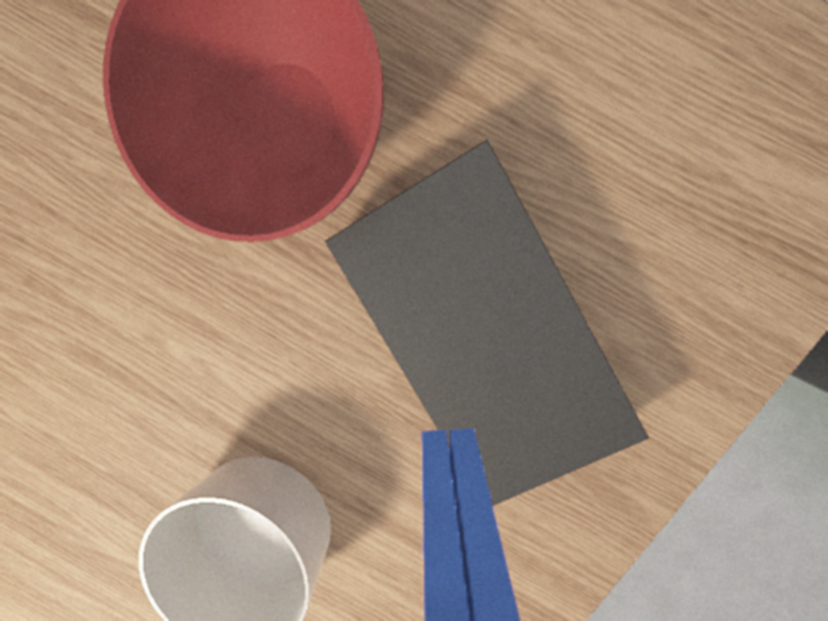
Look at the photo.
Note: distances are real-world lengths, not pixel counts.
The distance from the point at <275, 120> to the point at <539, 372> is 20.8 cm.
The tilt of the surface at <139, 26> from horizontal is 77 degrees.
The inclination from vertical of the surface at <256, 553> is 90 degrees.
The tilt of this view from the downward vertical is 14 degrees.
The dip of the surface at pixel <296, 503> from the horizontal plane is 86 degrees.
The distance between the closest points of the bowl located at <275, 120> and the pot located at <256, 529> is 15.0 cm.
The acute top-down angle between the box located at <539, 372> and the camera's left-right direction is 59 degrees.
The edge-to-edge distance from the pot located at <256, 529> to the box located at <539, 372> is 10.3 cm.
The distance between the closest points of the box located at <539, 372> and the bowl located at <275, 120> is 1.3 cm.
